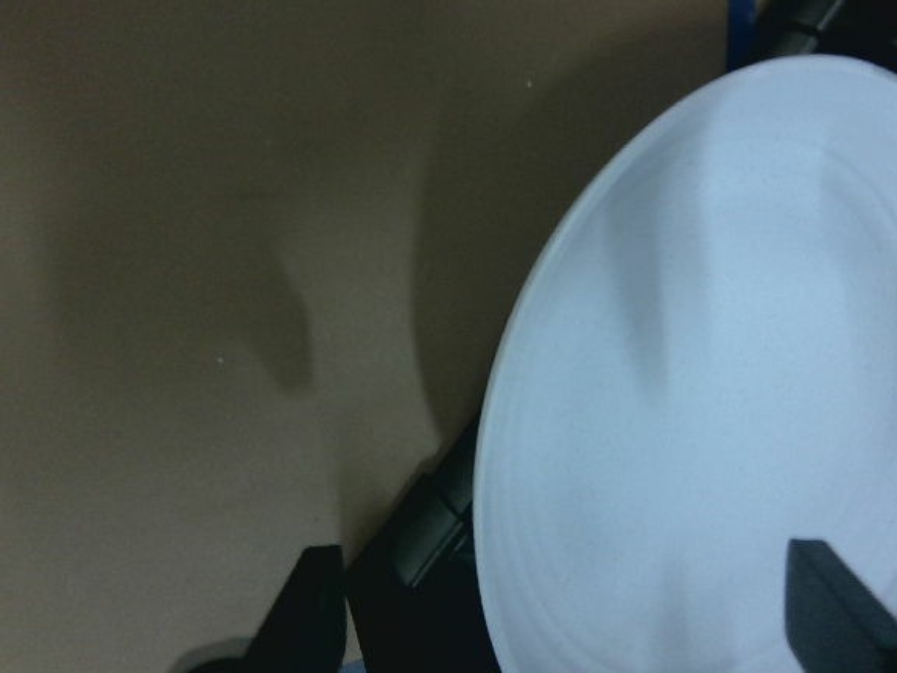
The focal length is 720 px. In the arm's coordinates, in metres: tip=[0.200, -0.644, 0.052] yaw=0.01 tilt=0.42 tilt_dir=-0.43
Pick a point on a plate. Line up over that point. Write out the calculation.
Plate: pixel (745, 362)
Going straight down, the gripper lands at: (520, 511)
Gap right in the image ≈ 0.083 m
Gap up in the image ≈ 0.019 m
Image right, in the arm's axes = (cos(yaw), sin(yaw)) = (cos(0.01), sin(0.01)) = (1.000, 0.010)
Image up, in the arm's axes = (-sin(yaw), cos(yaw)) = (-0.010, 1.000)
Move = gap right × image right + gap up × image up = 0.083 × (1.000, 0.010) + 0.019 × (-0.010, 1.000) = (0.083, 0.020) m
Target = tip + move = (0.200, -0.644) + (0.083, 0.020) = (0.283, -0.624) m
Distance to move = √(0.083² + 0.020²) = 0.085 m
Lined up already (within 0.02 m)? 0.085 ≥ 0.02, so no
